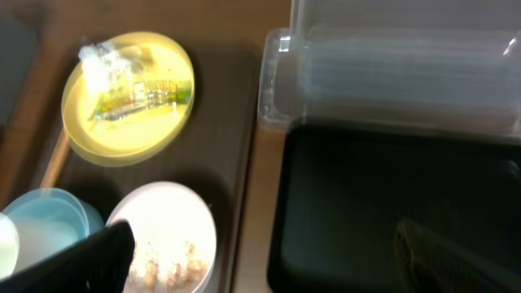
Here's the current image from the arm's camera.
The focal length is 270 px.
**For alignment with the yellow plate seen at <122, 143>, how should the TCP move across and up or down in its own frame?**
left 18.0 centimetres, then down 7.0 centimetres

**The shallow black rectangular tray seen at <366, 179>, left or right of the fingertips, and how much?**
right 12.2 centimetres

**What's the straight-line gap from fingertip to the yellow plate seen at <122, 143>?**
30.9 centimetres

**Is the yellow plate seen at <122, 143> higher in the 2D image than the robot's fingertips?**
yes

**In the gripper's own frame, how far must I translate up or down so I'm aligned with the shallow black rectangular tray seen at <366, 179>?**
down 8.9 centimetres

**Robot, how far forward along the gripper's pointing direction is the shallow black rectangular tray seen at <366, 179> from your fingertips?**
18.6 centimetres

